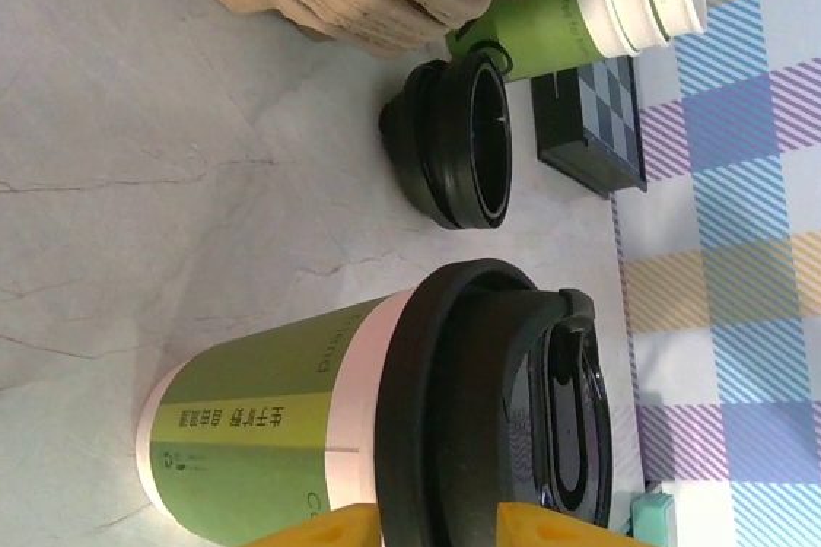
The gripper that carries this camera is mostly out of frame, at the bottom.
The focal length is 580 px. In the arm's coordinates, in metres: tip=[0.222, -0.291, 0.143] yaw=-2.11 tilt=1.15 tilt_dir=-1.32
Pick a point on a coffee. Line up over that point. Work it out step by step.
Coffee: pixel (282, 439)
Going straight down, the gripper lands at: (407, 531)
Error right in the image ≈ 0.007 m (as if seen from straight overhead; perspective puts the point's pixel left of the landing spot)
Error up in the image ≈ 0.017 m
Image right, in the arm's axes = (cos(yaw), sin(yaw)) = (cos(-2.11), sin(-2.11)) = (-0.513, -0.858)
Image up, in the arm's axes = (-sin(yaw), cos(yaw)) = (0.858, -0.513)
Move = error right × image right + error up × image up = 0.007 × (-0.513, -0.858) + 0.017 × (0.858, -0.513) = (0.011, -0.015) m
New position = tip + move = (0.222, -0.291) + (0.011, -0.015) = (0.233, -0.306) m
Length of the move = √(0.011² + (-0.015)²) = 0.019 m
Lined up before the move (within 0.02 m)? 0.019 < 0.02, so yes
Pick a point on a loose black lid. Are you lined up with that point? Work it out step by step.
Loose black lid: pixel (458, 139)
Going straight down, the gripper lands at: (407, 531)
Error right in the image ≈ 0.124 m
Error up in the image ≈ 0.158 m
Image right, in the arm's axes = (cos(yaw), sin(yaw)) = (cos(-2.11), sin(-2.11)) = (-0.513, -0.858)
Image up, in the arm's axes = (-sin(yaw), cos(yaw)) = (0.858, -0.513)
Move = error right × image right + error up × image up = 0.124 × (-0.513, -0.858) + 0.158 × (0.858, -0.513) = (0.072, -0.187) m
New position = tip + move = (0.222, -0.291) + (0.072, -0.187) = (0.294, -0.478) m
Length of the move = √(0.072² + (-0.187)²) = 0.200 m
Lined up (within 0.02 m)? 0.200 ≥ 0.02, so no
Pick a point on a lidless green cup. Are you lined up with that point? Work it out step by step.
Lidless green cup: pixel (588, 18)
Going straight down, the gripper lands at: (407, 531)
Error right in the image ≈ 0.167 m
Error up in the image ≈ 0.233 m
Image right, in the arm's axes = (cos(yaw), sin(yaw)) = (cos(-2.11), sin(-2.11)) = (-0.513, -0.858)
Image up, in the arm's axes = (-sin(yaw), cos(yaw)) = (0.858, -0.513)
Move = error right × image right + error up × image up = 0.167 × (-0.513, -0.858) + 0.233 × (0.858, -0.513) = (0.114, -0.263) m
New position = tip + move = (0.222, -0.291) + (0.114, -0.263) = (0.336, -0.554) m
Length of the move = √(0.114² + (-0.263)²) = 0.287 m
Lined up (within 0.02 m)? 0.287 ≥ 0.02, so no
